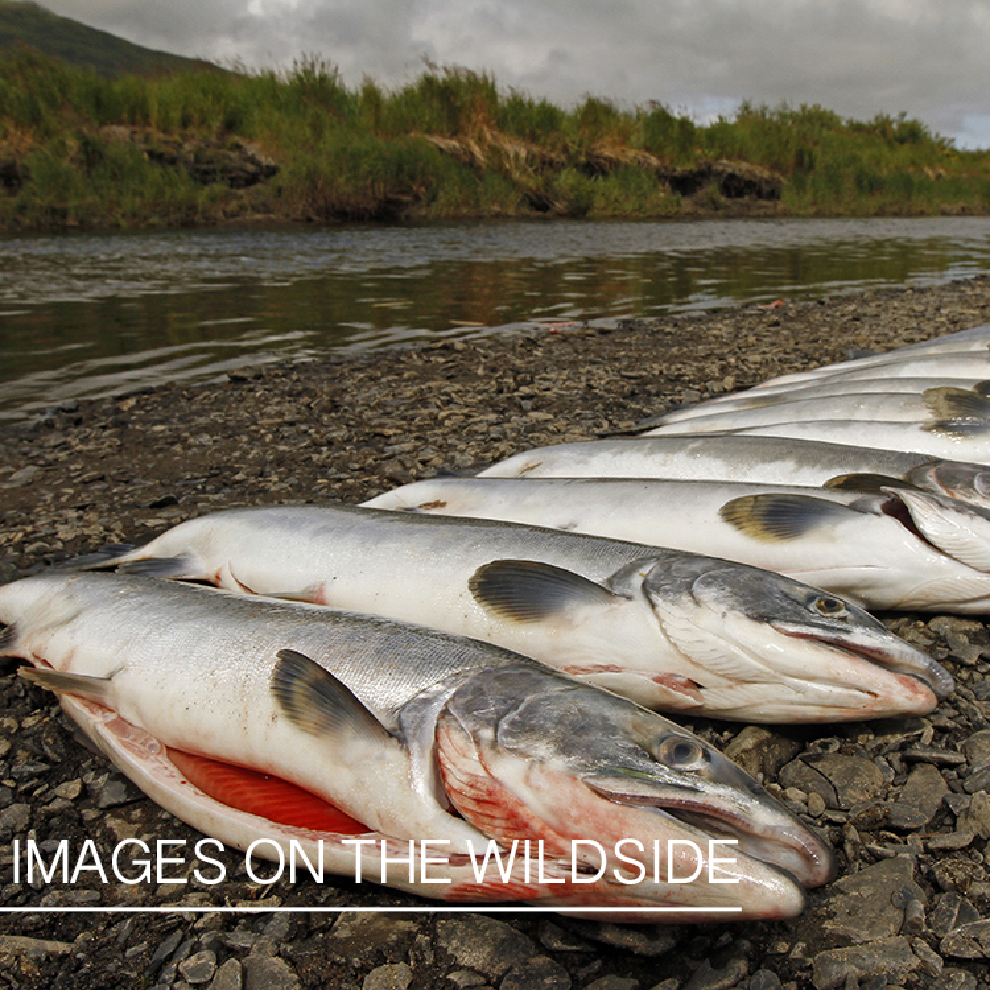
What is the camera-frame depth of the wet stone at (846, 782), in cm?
51.6
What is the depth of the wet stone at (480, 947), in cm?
42.6
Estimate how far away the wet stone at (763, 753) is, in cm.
53.7
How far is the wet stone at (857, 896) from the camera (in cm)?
43.9
